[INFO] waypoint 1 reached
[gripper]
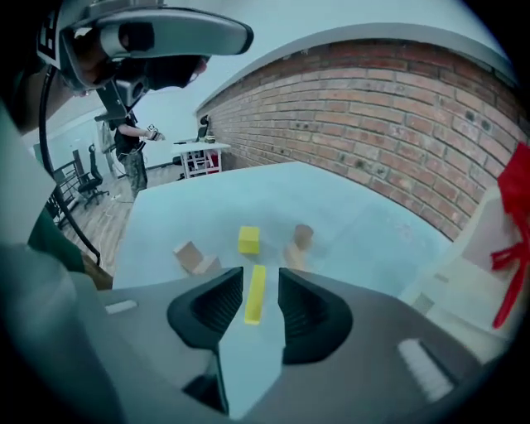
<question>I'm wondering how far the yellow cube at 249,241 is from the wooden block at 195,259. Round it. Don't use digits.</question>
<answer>eight centimetres</answer>
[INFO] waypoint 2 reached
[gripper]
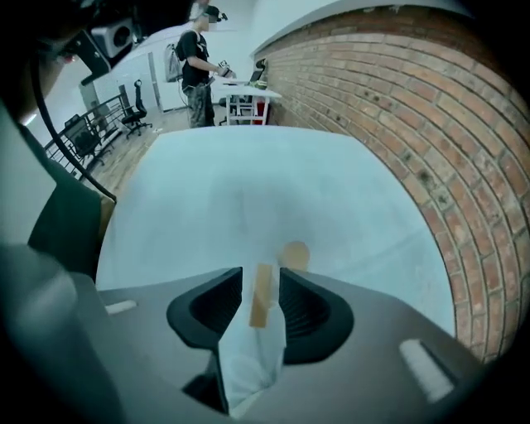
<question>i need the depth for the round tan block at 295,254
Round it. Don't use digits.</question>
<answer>thirteen centimetres</answer>
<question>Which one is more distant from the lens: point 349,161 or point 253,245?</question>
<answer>point 349,161</answer>
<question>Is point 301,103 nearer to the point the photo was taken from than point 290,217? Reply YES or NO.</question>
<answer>NO</answer>
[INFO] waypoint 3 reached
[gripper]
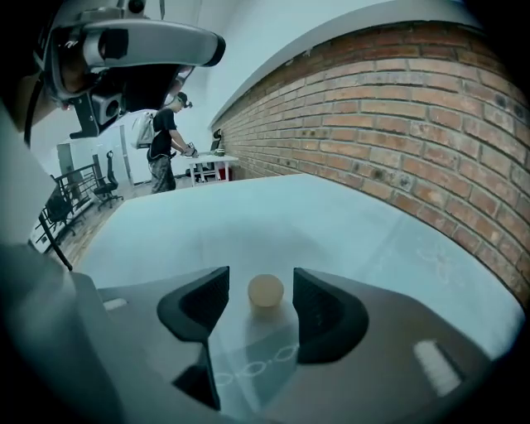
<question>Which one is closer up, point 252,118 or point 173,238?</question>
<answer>point 173,238</answer>
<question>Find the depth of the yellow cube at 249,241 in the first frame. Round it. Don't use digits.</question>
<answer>eighteen centimetres</answer>
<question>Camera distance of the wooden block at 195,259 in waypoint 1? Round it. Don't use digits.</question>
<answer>sixteen centimetres</answer>
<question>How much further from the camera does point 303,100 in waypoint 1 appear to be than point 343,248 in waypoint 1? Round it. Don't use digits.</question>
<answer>thirty-six centimetres</answer>
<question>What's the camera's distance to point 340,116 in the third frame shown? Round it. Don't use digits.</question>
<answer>forty centimetres</answer>
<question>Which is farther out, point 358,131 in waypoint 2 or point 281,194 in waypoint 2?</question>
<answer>point 358,131 in waypoint 2</answer>
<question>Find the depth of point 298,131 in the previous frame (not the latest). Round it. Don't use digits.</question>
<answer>thirty-nine centimetres</answer>
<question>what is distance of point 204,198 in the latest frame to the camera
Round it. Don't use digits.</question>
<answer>thirty-three centimetres</answer>
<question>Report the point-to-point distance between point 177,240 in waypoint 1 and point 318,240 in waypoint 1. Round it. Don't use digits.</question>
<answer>twenty-six centimetres</answer>
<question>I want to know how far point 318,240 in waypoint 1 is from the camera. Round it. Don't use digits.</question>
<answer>twenty-two centimetres</answer>
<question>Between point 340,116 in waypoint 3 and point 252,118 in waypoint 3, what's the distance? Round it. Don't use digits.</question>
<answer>ninety-one centimetres</answer>
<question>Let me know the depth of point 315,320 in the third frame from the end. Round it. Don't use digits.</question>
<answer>six centimetres</answer>
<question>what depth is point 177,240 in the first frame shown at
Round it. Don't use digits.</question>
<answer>twenty centimetres</answer>
